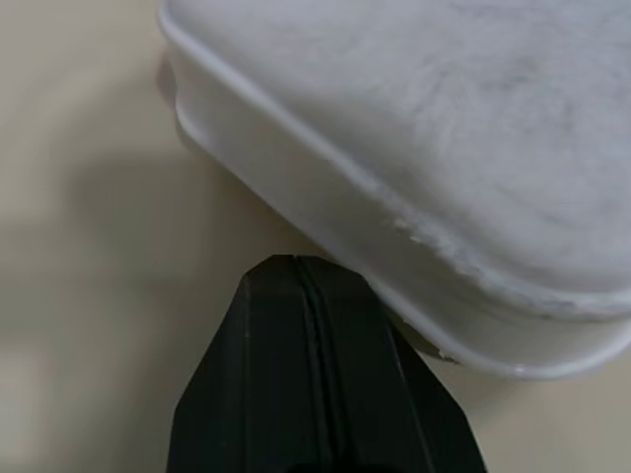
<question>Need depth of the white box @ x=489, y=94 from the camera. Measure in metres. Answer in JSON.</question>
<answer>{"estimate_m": 0.076}</answer>
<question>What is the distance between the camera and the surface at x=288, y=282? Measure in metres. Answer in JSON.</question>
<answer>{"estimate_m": 0.074}</answer>
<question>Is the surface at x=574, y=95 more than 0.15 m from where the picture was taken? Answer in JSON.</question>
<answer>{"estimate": false}</answer>
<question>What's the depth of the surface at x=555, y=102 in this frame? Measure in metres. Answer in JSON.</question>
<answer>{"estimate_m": 0.077}</answer>
